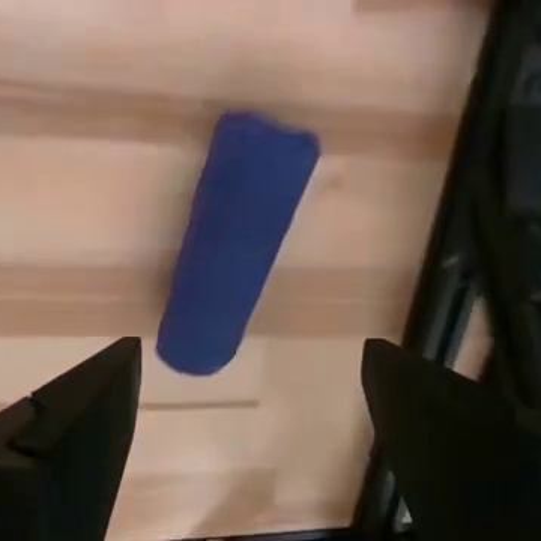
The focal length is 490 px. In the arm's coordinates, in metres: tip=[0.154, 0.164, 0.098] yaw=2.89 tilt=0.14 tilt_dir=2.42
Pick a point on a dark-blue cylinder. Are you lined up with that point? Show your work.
Dark-blue cylinder: pixel (236, 239)
Where the gripper would land: (205, 230)
Offset right in the image ≈ 0.011 m
Offset up in the image ≈ -0.002 m
Image right, in the arm's axes = (cos(yaw), sin(yaw)) = (cos(2.89), sin(2.89)) = (-0.969, 0.249)
Image up, in the arm's axes = (-sin(yaw), cos(yaw)) = (-0.249, -0.969)
Move = offset right × image right + offset up × image up = 0.011 × (-0.969, 0.249) + (-0.002) × (-0.249, -0.969) = (-0.010, 0.005) m
New position = tip + move = (0.154, 0.164) + (-0.010, 0.005) = (0.144, 0.169) m
Length of the move = √((-0.010)² + 0.005²) = 0.011 m
Lined up (within 0.02 m)? 0.011 < 0.02, so yes
